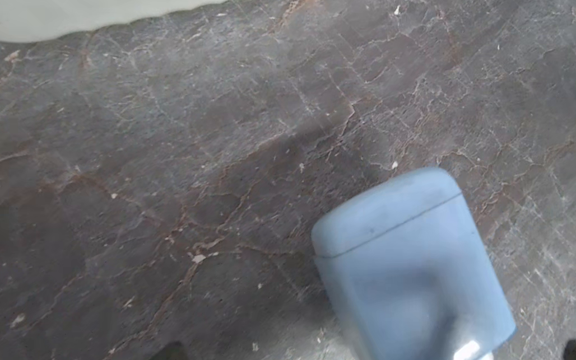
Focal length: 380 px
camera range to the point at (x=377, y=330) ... 12 cm
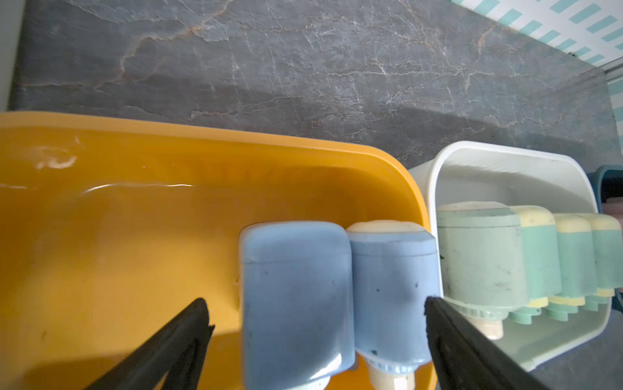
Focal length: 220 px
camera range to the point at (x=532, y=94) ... 35 cm
